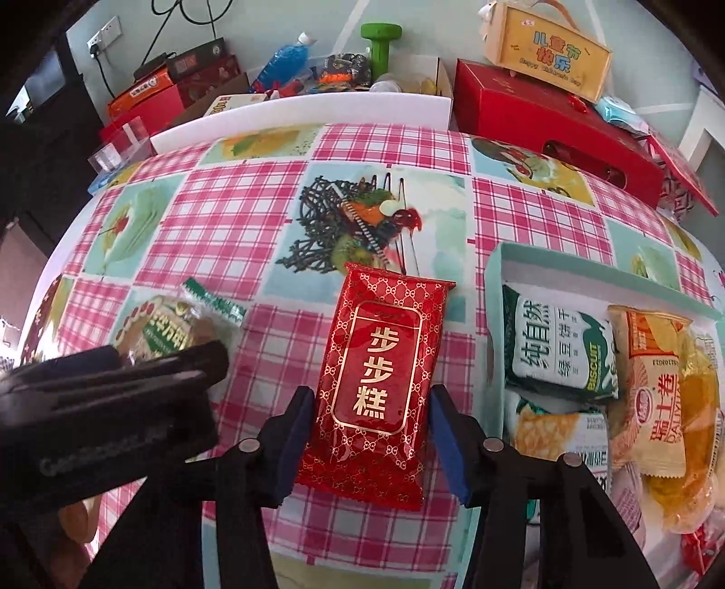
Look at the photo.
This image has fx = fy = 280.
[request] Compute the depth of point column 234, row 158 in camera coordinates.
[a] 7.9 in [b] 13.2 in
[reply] a
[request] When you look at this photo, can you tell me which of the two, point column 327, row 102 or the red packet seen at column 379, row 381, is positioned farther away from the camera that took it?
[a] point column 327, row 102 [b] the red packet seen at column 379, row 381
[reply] a
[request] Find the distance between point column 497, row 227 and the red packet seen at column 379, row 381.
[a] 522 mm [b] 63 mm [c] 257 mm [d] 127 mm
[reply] d
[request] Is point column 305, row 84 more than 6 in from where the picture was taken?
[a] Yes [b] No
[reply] a
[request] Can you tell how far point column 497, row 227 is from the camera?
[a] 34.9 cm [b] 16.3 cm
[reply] b
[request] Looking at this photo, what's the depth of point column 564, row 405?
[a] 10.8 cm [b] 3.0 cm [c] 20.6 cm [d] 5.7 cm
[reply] a
